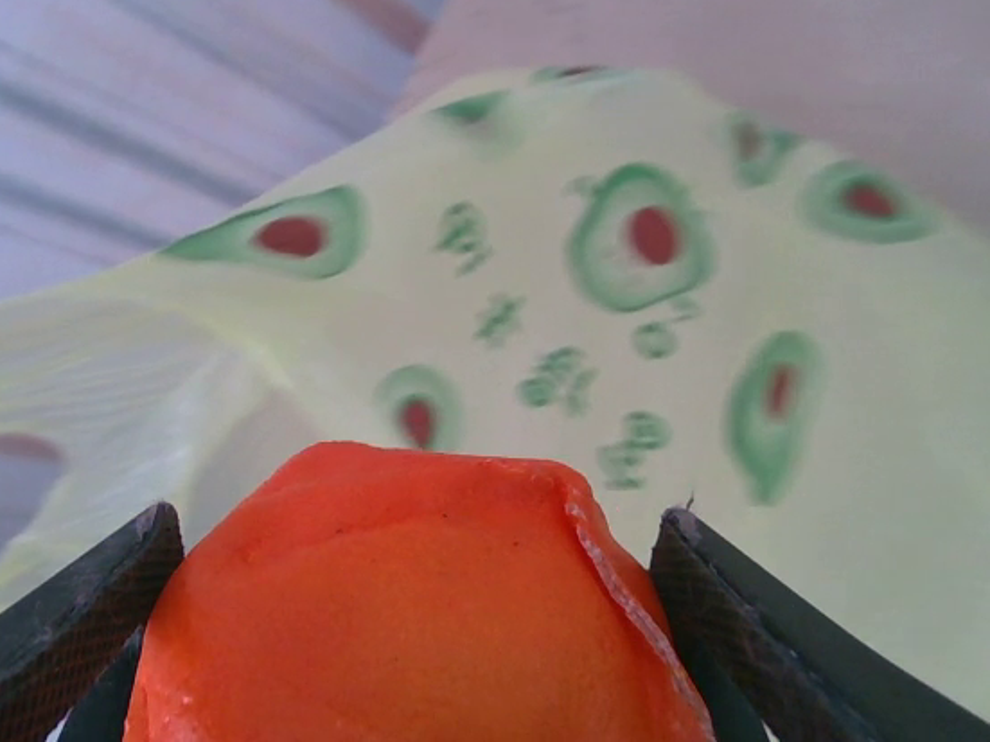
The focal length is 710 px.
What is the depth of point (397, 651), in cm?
6.7
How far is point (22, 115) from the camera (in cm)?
56.4
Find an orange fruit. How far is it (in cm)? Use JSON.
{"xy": [415, 599], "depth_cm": 7.1}
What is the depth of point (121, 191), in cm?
63.0
